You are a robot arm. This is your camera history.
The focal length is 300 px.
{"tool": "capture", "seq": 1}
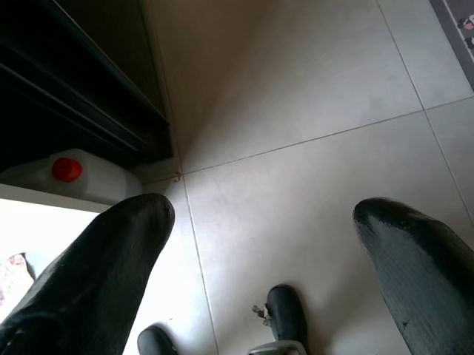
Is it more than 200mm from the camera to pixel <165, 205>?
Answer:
no
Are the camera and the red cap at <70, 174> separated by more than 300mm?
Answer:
yes
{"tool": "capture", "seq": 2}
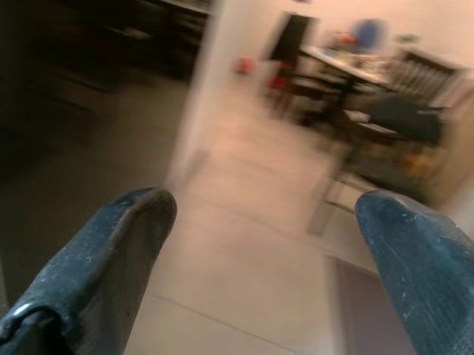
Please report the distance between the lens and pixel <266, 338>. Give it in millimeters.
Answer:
Approximately 907mm.
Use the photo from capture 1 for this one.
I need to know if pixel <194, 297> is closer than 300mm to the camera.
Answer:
no
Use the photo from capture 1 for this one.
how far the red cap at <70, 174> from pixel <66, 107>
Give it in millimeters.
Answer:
Roughly 122mm.
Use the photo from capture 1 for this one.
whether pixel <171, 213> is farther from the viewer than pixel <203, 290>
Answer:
no
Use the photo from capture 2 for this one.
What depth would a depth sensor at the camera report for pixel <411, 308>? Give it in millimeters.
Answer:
Depth: 72mm.
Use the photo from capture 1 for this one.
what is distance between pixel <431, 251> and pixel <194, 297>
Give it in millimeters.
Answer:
~663mm
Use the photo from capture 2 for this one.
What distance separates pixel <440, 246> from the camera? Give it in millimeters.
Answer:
65mm.
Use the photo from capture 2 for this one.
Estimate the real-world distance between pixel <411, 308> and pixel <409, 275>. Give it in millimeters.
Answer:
Looks like 8mm.
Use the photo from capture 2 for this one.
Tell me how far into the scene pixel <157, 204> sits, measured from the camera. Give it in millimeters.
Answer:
87mm or so.
